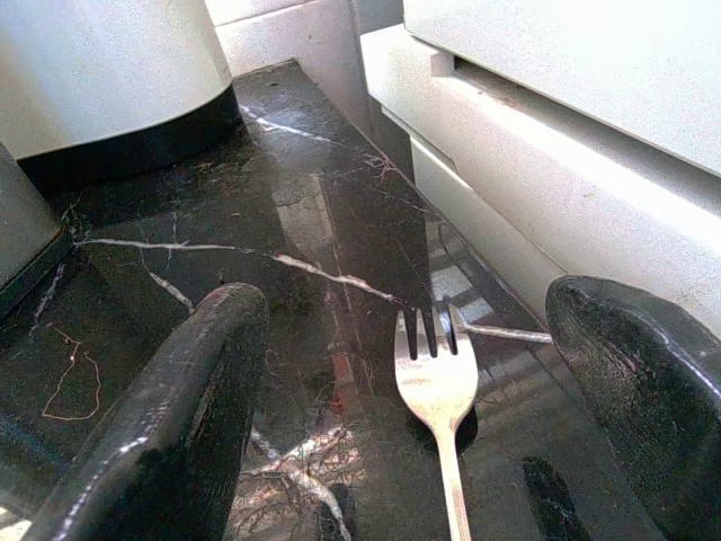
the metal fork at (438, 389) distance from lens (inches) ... 5.3
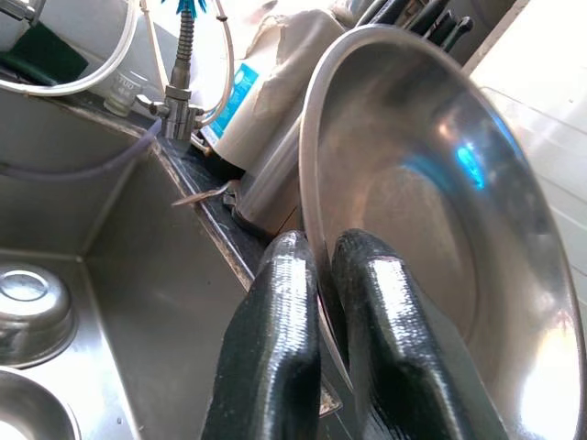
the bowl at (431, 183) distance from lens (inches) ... 7.8
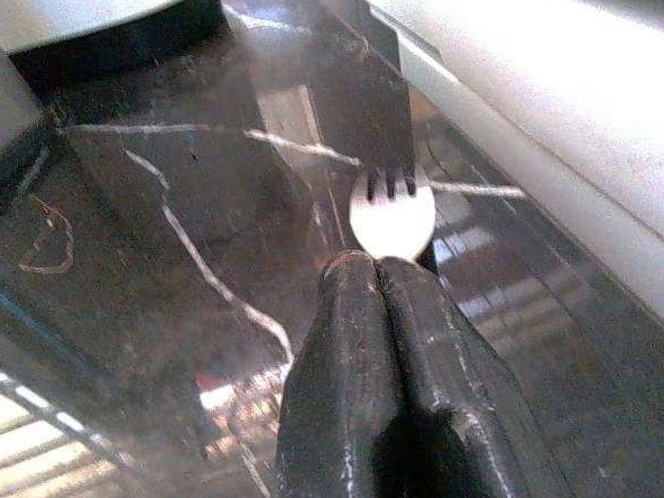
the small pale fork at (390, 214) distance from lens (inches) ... 5.7
